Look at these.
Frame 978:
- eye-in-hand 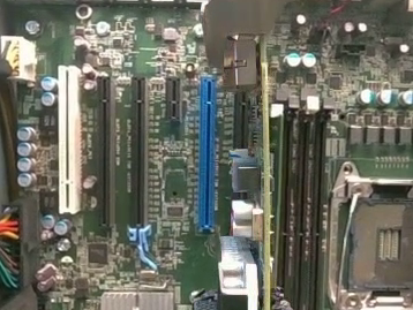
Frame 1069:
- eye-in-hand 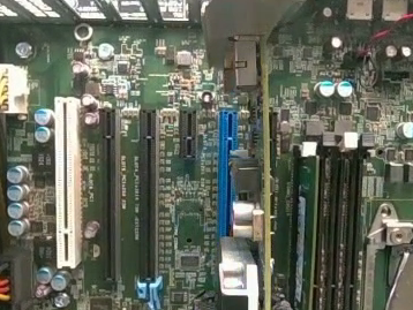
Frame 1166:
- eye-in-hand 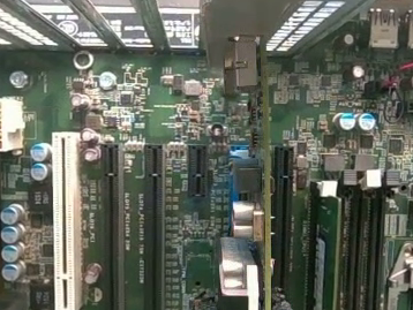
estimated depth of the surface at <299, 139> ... 22 cm
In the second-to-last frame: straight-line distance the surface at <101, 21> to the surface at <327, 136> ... 13 cm
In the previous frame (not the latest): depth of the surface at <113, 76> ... 24 cm
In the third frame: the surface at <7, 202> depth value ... 22 cm
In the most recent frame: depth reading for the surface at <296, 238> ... 22 cm
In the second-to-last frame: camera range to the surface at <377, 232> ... 24 cm
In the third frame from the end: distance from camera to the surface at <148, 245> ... 27 cm
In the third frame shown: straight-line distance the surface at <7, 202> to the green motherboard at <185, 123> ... 9 cm
